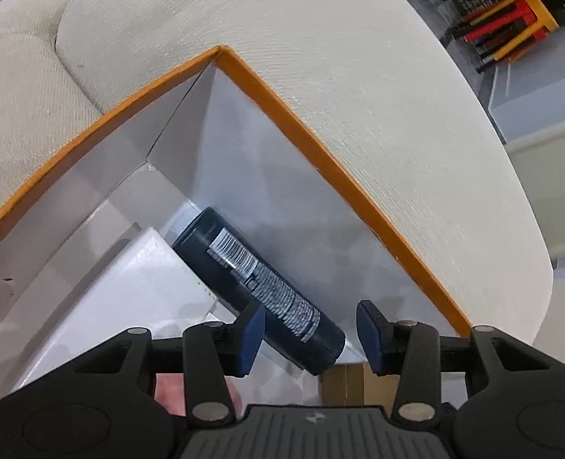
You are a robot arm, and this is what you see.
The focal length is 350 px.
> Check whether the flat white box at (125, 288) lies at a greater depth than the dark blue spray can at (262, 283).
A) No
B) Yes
A
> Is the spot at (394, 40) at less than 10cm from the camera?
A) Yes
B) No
B
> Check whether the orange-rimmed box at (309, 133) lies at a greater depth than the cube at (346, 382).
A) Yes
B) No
B
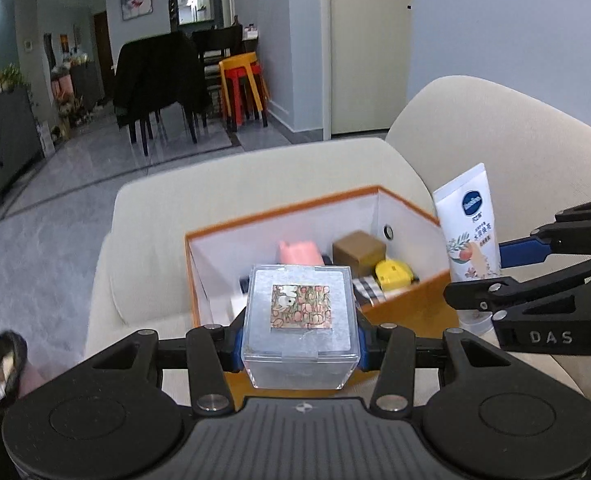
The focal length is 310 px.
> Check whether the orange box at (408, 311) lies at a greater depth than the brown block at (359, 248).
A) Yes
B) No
B
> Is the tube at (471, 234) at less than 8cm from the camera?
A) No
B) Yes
A
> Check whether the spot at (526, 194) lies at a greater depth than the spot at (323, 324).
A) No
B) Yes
B
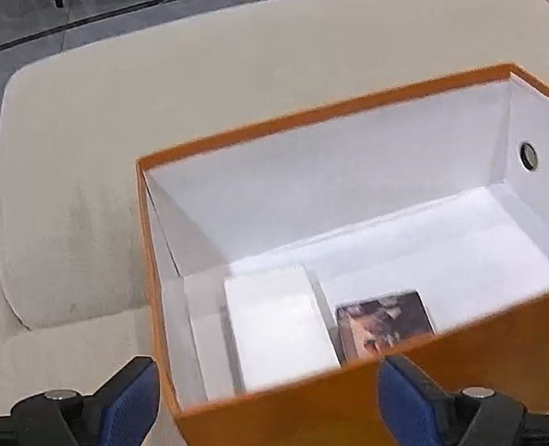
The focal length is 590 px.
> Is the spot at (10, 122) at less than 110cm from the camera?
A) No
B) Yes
B
